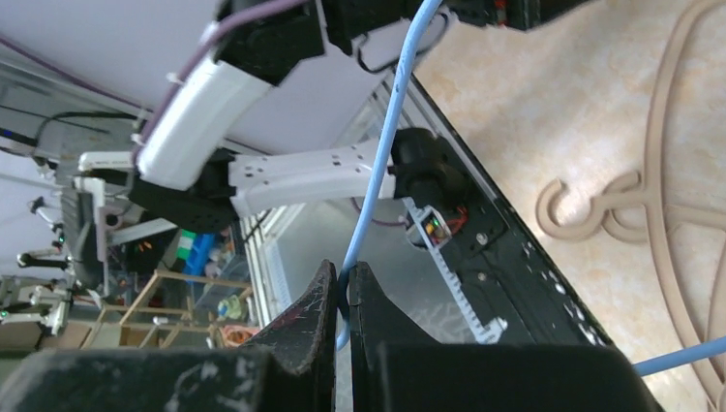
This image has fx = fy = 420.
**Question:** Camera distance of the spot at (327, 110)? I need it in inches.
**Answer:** 32.4

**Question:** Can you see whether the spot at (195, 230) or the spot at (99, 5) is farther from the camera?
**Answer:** spot at (99, 5)

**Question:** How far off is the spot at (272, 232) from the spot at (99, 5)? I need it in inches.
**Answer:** 21.9

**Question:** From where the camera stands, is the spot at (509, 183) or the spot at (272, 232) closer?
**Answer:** spot at (509, 183)

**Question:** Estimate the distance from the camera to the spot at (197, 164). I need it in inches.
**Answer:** 16.7

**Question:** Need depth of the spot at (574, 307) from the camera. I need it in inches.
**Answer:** 18.1

